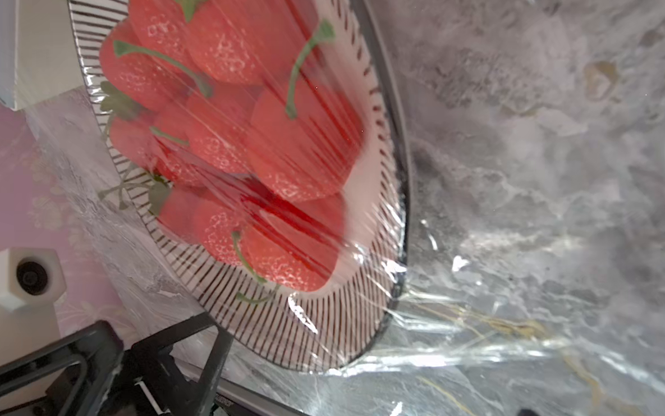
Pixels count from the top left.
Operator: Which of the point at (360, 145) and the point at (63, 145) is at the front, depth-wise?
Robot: the point at (360, 145)
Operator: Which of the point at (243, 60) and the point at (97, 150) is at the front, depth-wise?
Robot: the point at (243, 60)
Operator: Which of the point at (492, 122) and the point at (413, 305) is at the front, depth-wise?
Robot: the point at (492, 122)
